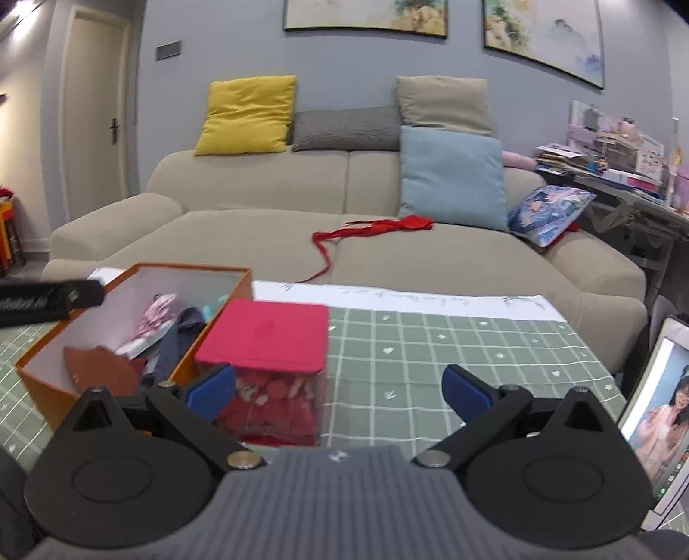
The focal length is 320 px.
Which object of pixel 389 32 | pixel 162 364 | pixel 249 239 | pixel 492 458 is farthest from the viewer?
pixel 389 32

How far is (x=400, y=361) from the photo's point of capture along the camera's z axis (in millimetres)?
461

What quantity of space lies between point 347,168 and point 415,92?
0.475m

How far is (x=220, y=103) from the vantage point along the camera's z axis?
4.132 feet

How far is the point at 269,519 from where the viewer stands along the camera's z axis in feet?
0.144

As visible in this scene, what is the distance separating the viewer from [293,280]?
72.4 centimetres

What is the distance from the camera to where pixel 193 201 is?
1.310 m

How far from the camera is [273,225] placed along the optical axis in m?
1.036

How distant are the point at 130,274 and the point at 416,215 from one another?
0.946m

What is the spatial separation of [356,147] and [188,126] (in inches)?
35.48

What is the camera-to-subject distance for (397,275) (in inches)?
29.45

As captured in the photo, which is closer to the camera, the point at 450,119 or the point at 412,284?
the point at 412,284

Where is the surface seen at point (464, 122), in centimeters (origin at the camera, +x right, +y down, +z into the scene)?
(54.9, -73.4, 120.2)

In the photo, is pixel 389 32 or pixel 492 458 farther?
pixel 389 32

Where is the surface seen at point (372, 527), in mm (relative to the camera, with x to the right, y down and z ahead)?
(5, 39, 43)

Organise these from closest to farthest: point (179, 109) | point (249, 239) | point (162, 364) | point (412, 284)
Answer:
point (162, 364)
point (412, 284)
point (249, 239)
point (179, 109)

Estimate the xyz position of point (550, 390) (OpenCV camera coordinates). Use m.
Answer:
(0.315, 0.149, 0.390)

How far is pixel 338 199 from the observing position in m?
1.282

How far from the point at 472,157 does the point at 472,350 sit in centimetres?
92.6

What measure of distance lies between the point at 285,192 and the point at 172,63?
105.2 cm

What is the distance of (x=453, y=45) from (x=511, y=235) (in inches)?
37.67

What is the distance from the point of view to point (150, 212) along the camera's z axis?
3.693 ft

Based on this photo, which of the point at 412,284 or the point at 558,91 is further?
the point at 558,91
